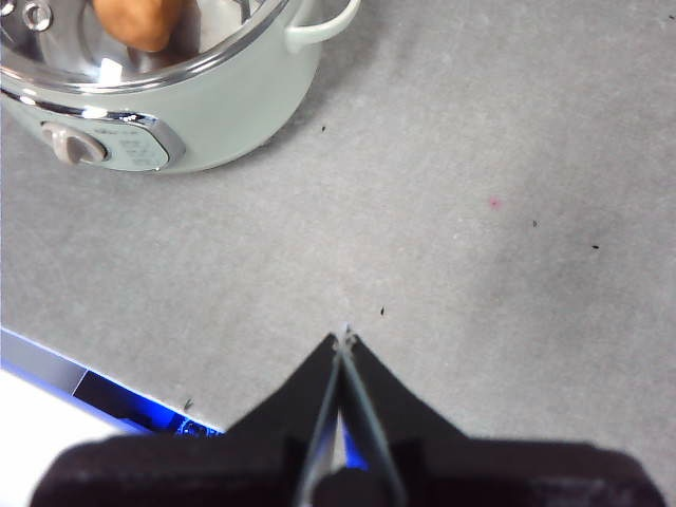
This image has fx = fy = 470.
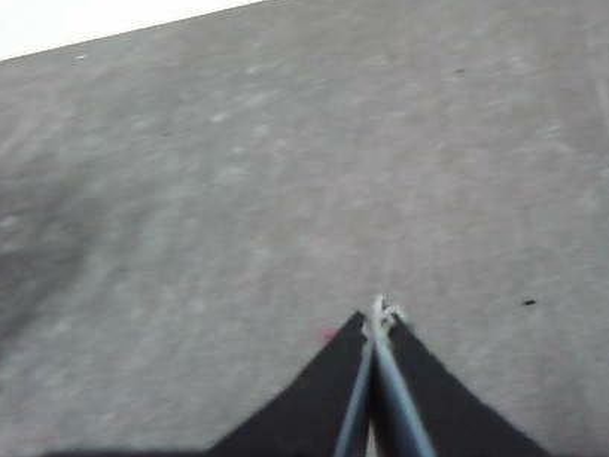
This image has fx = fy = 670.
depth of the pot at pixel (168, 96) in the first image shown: 0.281m.
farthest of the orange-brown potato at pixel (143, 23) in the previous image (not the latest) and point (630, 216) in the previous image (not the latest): Point (630, 216) in the previous image (not the latest).
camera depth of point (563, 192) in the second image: 0.336m.
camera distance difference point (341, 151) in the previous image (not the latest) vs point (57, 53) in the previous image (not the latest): 0.082m.
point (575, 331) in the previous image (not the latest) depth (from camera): 0.385m.
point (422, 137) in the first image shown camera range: 0.419m.
